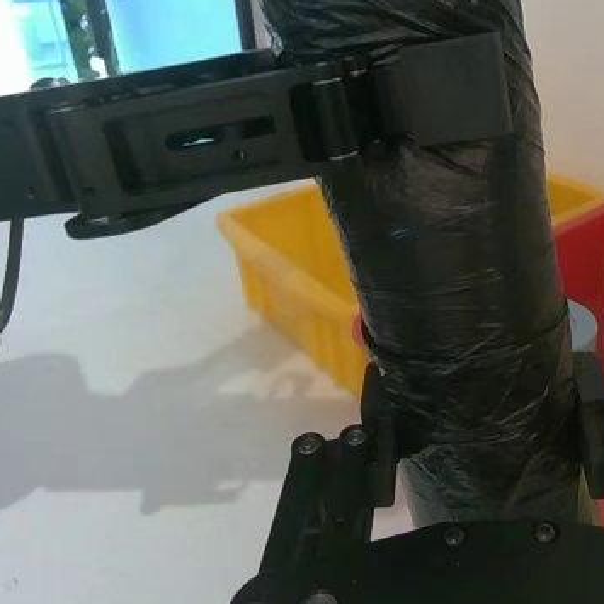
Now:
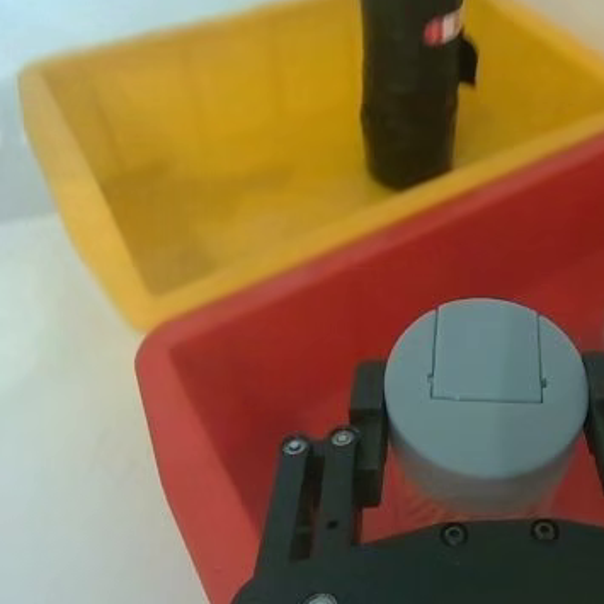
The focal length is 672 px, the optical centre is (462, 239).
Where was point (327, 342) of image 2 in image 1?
hidden
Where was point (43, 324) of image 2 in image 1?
[238, 371]
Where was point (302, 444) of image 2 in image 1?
on the gripper
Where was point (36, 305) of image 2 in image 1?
[229, 362]
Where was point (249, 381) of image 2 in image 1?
hidden
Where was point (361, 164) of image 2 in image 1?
hidden
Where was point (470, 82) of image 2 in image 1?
hidden
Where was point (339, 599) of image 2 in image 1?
on the gripper
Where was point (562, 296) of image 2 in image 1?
hidden
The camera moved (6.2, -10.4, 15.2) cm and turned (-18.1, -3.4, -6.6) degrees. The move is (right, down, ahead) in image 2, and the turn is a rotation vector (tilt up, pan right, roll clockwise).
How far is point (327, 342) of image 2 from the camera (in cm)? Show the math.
Match in image 1: hidden, so can't triangulate
Depth ~ 24.1 cm
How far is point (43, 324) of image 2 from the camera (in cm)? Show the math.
Match in image 1: (238, 371)
Lens distortion: small
With the camera's turn undone = (238, 371) rotated by (18.1, 3.4, 6.6) degrees = (282, 133)
Parallax in x = 282 - 43 = 239 px
Pixels from centre = 282 - 462 = -180 px
Depth = (focal length * move right - pixels from centre * move ahead) / parallax = (672 * 6.2 - (-180) * 15.2) / 239 = (4166.4 - (-2736)) / 239 = 6902.4 / 239 = 28.9 cm
